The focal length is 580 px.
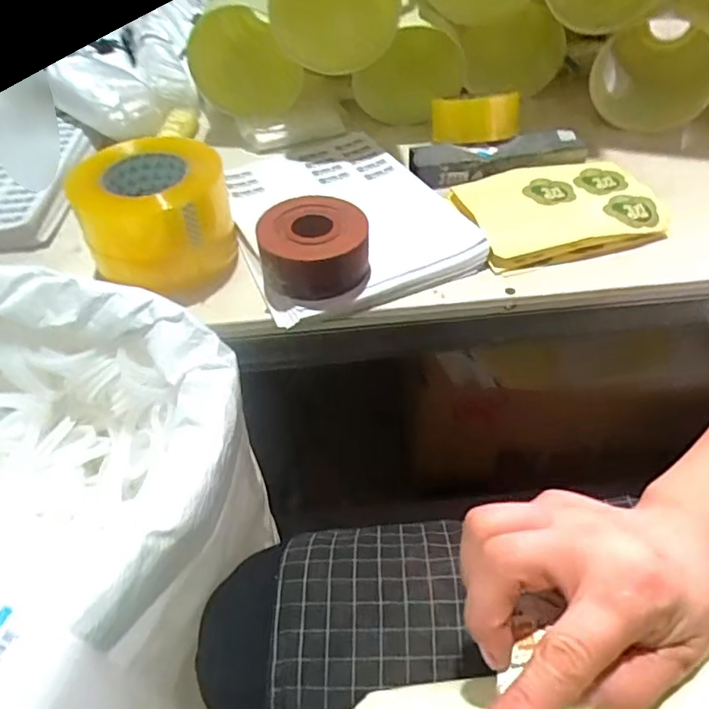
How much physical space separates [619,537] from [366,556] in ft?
0.549

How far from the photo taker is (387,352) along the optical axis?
0.570 metres

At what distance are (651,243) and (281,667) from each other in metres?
0.514

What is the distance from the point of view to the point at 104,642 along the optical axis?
0.303 metres

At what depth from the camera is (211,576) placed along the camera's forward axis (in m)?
0.385

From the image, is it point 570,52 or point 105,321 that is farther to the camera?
point 570,52

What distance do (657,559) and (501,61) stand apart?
2.441 ft

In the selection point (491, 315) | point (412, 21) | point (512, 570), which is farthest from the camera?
point (412, 21)

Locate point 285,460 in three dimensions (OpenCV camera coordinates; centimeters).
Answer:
(-13.7, 21.1, 115.6)

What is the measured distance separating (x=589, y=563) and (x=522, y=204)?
45.2cm

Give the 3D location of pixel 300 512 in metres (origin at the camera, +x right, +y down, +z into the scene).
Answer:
(-0.085, 0.249, 0.911)

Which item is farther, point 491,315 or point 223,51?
point 223,51

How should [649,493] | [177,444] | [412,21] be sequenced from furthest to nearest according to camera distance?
[412,21] > [177,444] > [649,493]

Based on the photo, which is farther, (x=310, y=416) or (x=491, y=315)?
(x=310, y=416)

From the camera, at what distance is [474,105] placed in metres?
0.685

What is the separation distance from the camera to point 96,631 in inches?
11.58

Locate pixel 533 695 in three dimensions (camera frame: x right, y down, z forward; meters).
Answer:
(0.066, 0.126, 0.214)

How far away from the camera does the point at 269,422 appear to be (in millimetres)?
1116

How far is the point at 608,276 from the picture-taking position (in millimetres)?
594

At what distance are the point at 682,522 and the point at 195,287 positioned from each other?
43.8 centimetres

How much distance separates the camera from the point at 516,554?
23.6 centimetres

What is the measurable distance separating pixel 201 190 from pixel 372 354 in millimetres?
223

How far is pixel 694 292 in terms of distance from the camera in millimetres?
547
